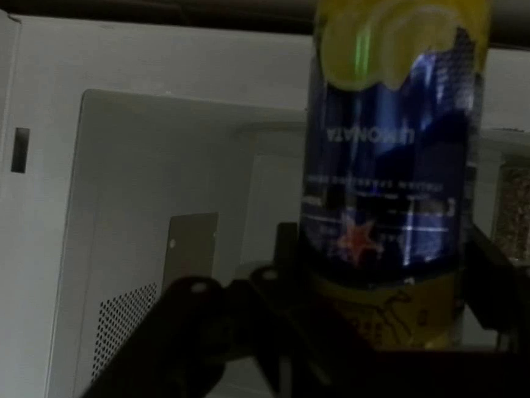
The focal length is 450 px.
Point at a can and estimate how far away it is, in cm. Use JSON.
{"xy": [391, 142], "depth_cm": 12.5}
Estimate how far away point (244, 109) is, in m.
0.23
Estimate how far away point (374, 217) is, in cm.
12.7
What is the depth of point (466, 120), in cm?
12.8
